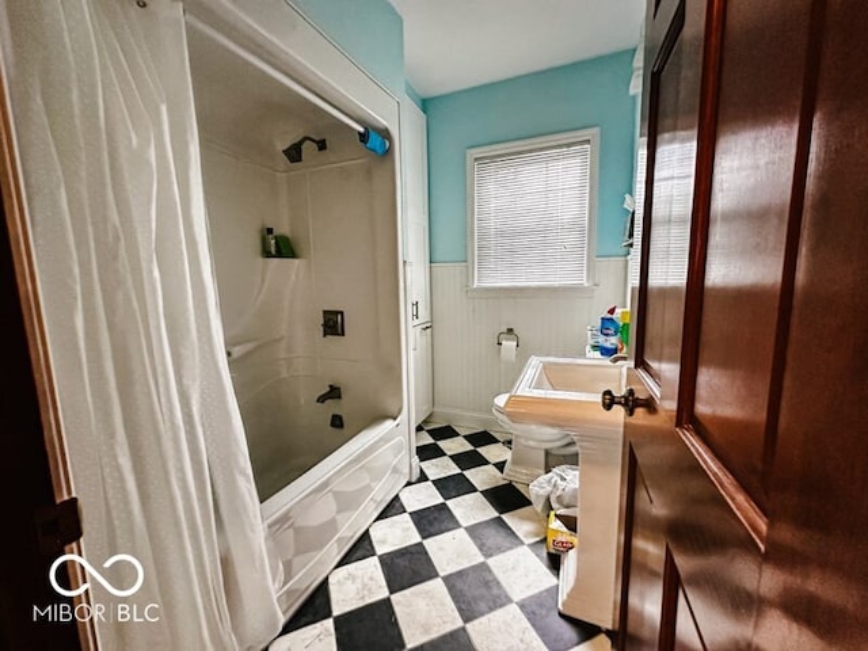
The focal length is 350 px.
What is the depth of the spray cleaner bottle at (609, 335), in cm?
168.9
